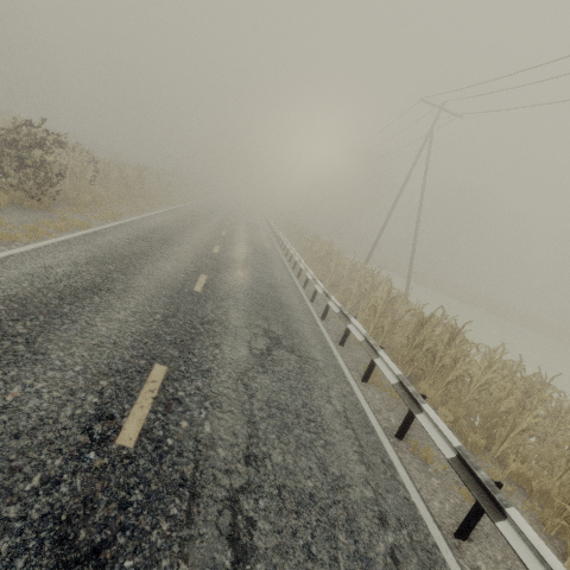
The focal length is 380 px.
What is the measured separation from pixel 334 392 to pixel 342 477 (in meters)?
2.39

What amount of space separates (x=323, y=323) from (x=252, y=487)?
834 cm

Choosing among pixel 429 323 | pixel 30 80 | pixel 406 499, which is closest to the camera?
pixel 406 499

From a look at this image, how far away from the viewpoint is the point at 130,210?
17958mm

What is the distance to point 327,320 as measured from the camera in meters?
12.5

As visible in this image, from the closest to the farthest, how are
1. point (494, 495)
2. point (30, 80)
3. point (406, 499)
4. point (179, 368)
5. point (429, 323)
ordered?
point (494, 495), point (406, 499), point (179, 368), point (429, 323), point (30, 80)

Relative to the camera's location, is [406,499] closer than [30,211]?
Yes

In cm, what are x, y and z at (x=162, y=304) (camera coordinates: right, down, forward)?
(-245, 41, 743)

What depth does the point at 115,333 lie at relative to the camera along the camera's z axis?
5593 millimetres

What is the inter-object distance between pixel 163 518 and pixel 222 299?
658 centimetres

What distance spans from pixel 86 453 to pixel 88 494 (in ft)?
1.55

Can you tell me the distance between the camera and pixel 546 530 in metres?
5.47

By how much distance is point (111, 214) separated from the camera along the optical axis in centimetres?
1467

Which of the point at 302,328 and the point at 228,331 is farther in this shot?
the point at 302,328

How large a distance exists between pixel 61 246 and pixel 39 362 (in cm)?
546

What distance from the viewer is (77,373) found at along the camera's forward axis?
430cm

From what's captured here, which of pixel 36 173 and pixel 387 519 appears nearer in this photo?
pixel 387 519

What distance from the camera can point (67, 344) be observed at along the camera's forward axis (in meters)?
4.79

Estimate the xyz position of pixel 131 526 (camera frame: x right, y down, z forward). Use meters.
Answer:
(-1.19, 1.87, 2.73)

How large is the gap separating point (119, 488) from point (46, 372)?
185cm

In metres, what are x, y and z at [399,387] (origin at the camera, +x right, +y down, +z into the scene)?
(1.98, 1.80, 6.57)
